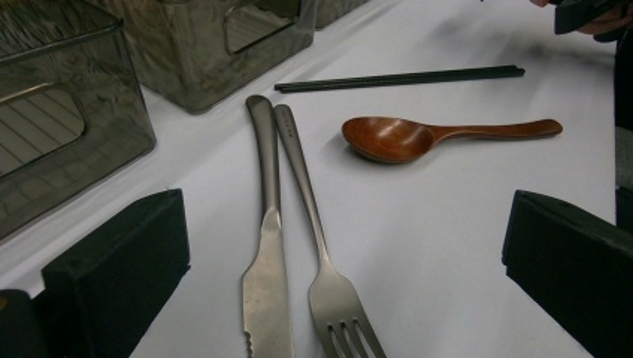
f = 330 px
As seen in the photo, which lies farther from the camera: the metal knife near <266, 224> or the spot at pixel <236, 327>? metal knife near <266, 224>
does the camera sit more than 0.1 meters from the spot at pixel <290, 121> yes
